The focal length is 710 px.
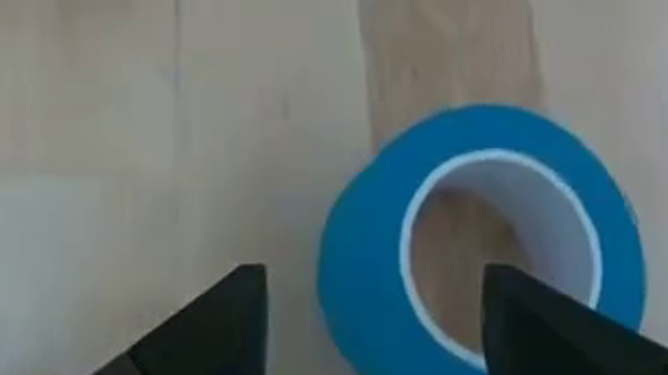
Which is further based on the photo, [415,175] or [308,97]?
[308,97]

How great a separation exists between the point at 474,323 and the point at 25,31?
11.7 centimetres

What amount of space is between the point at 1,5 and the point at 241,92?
0.180 ft

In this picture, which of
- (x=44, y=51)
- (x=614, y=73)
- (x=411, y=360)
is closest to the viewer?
(x=411, y=360)

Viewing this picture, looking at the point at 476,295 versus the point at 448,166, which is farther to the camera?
the point at 476,295

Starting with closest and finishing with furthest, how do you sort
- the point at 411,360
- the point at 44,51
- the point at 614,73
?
the point at 411,360, the point at 44,51, the point at 614,73

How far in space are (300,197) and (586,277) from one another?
0.061 m

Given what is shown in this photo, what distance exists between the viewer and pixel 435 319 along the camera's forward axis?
0.157m

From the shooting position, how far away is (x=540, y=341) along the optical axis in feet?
0.282

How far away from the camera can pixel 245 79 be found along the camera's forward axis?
15.9 centimetres

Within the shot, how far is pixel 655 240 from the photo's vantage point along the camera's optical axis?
0.176 meters

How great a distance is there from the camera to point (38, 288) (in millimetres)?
138

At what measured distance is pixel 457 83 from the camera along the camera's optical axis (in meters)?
0.173

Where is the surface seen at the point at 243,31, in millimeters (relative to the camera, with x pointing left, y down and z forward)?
(21, -36, 162)

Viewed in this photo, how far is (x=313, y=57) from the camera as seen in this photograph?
16.5cm

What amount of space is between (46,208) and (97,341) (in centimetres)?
2.9

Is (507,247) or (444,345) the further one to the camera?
(507,247)

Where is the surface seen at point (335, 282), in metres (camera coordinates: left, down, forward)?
(0.000, 0.019, 0.143)

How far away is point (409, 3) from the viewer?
175mm

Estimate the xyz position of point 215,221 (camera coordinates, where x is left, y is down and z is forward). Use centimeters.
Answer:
(2.5, 0.7, 15.0)

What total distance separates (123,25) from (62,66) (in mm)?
16

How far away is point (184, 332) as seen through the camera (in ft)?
0.261

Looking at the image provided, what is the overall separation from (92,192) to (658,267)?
13.4 centimetres
